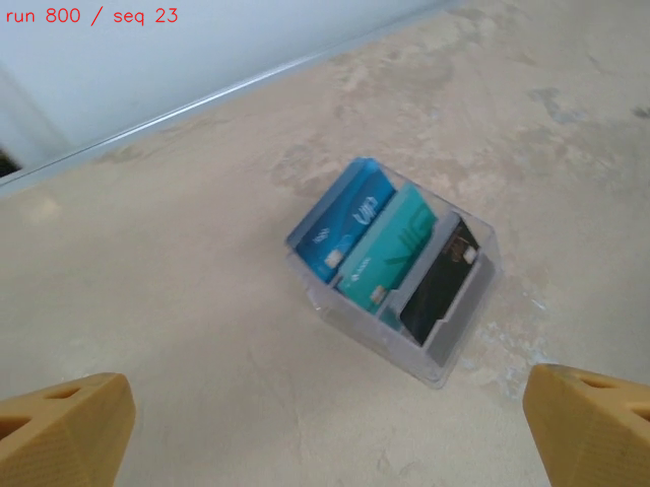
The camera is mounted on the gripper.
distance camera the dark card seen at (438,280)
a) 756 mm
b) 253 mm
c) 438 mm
b) 253 mm
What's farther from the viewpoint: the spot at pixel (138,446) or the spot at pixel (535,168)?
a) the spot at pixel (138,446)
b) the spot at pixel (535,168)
b) the spot at pixel (535,168)
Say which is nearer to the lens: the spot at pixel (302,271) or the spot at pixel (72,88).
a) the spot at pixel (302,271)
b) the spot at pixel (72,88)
a) the spot at pixel (302,271)
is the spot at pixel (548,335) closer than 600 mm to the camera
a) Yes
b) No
a) Yes
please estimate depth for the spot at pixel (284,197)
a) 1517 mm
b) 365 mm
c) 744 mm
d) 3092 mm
b) 365 mm
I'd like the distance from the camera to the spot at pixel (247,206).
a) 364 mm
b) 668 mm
a) 364 mm
